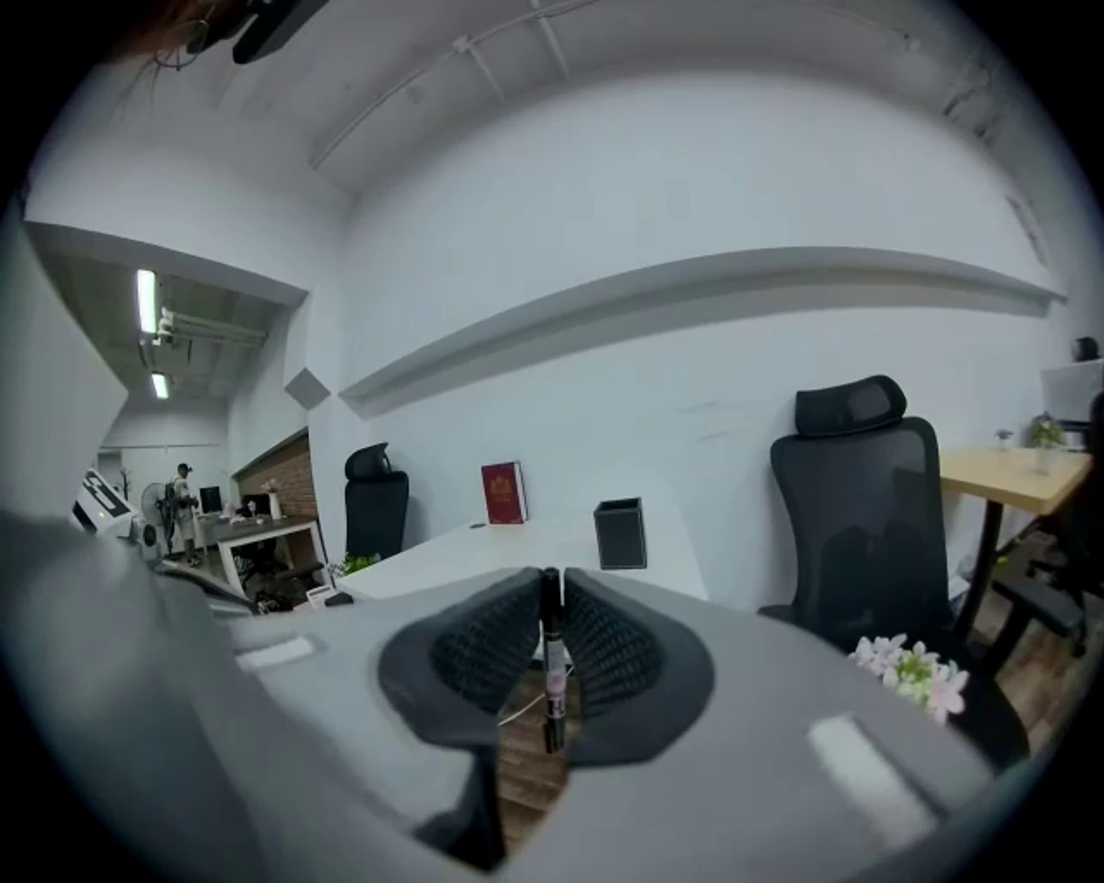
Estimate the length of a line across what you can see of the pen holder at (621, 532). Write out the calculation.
Physical size ≈ 8.3 cm
Opposite edges: (597, 536), (643, 532)
Apparent size = sqrt((643 - 597)^2 + (536 - 532)^2) = 46 px
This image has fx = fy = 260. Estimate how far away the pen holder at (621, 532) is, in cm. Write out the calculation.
Depth = focal length * physical size / apparent size = 260 * 8.3 / 46 = 46.9 cm
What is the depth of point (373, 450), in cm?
105.7
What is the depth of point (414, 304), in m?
0.953
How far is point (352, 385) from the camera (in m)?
1.117
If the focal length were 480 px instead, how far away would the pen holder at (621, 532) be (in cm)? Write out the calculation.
Depth = focal length * physical size / apparent size = 480 * 8.3 / 46 = 86.6 cm
